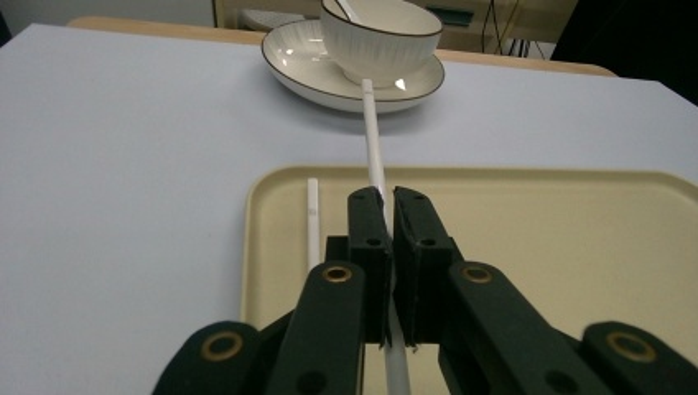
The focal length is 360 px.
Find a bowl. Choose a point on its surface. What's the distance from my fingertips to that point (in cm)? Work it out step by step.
Where the fingertips would meet: at (381, 218), depth: about 11.2 cm
Bowl: at (381, 48), depth: about 29.6 cm
Ahead = object depth - fingertip depth = 29.6 - 11.2 = 18.4 cm
Right of the fingertips: about 1.7 cm
Down from the fingertips: about -13.0 cm
Distance = sqrt(ahead^2 + right^2 + down^2) = sqrt(18.4^2 + 1.7^2 + (-13.0)^2) = 22.6 cm
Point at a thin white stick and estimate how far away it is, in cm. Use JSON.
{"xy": [313, 186], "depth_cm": 23.6}
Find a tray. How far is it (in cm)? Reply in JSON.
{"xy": [588, 234], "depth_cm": 25.5}
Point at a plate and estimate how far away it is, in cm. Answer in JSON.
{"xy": [303, 68], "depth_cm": 36.2}
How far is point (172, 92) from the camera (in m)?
0.307
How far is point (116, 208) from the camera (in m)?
0.209
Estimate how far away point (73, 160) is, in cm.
23.1
